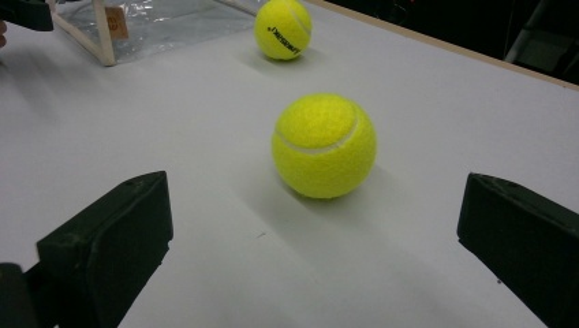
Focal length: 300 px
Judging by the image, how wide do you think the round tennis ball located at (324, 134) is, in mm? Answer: 60 mm
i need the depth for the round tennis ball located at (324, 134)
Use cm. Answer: 15.8 cm
